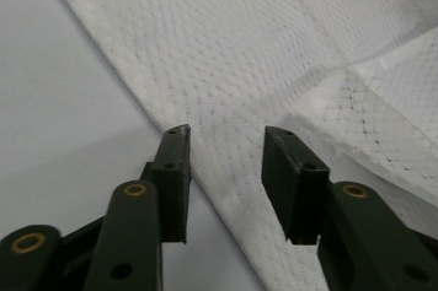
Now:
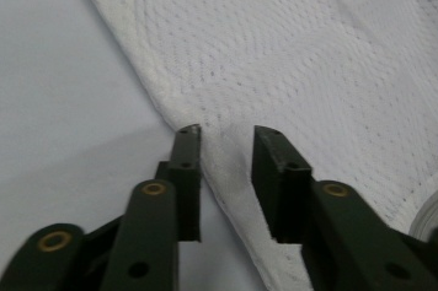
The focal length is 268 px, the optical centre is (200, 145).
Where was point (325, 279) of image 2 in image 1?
on the gripper
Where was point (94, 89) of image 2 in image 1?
hidden
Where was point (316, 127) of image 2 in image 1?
hidden
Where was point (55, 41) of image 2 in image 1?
[95, 136]
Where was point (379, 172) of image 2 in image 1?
hidden
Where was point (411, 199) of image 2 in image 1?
out of view
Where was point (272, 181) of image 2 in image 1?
on the gripper
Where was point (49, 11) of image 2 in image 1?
[86, 102]
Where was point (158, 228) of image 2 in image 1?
on the gripper
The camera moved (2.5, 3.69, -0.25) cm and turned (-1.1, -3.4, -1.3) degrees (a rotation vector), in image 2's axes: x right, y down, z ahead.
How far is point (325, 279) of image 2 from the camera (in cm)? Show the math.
In image 1: it moves with the camera, so can't triangulate
Depth by eye ≈ 6.3 cm
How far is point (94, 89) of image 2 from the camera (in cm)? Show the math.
In image 1: hidden, so can't triangulate
Depth by eye ≈ 10.9 cm
